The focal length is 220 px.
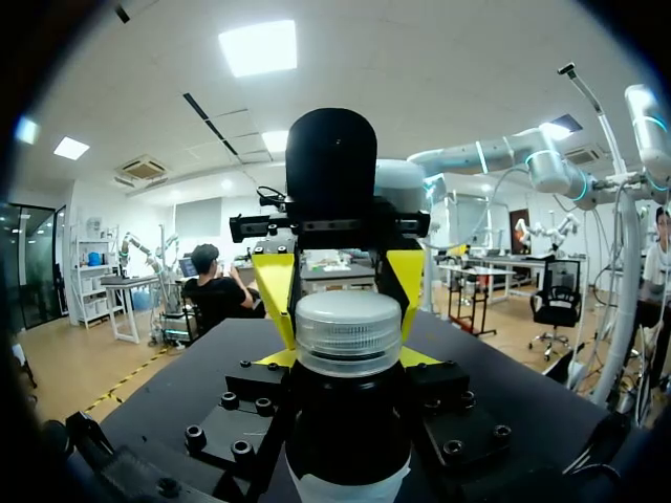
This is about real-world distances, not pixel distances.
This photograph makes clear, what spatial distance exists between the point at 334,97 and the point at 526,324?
341.0cm

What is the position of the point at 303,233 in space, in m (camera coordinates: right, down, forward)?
(-0.029, -0.019, 0.157)

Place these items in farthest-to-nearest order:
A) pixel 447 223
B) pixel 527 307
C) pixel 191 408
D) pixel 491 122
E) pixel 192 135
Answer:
pixel 447 223
pixel 527 307
pixel 192 135
pixel 491 122
pixel 191 408

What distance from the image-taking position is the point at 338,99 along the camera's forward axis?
1818 mm

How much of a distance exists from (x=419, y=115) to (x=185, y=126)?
9.219 feet

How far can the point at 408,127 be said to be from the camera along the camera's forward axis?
91.79 inches

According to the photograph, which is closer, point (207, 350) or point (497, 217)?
point (207, 350)

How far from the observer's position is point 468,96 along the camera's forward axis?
5.009 feet

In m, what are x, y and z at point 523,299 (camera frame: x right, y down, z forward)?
(3.272, 0.718, 3.038)

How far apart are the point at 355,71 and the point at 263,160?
2.334 metres

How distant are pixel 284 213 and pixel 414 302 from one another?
4.52 inches

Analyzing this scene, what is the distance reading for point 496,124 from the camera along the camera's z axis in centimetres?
185.7

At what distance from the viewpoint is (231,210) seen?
4.547m

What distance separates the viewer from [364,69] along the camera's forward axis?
4.501 ft

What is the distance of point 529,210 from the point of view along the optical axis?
415.2cm

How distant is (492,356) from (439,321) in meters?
0.240

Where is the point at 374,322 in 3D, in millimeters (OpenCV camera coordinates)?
(10, 20, 70)

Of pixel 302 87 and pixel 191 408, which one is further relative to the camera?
pixel 302 87

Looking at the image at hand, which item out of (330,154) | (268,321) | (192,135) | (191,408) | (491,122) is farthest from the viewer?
(192,135)

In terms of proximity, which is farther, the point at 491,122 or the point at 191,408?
the point at 491,122

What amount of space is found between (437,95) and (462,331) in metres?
2.251

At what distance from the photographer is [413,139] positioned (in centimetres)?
264.0

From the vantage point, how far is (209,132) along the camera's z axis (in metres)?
2.119
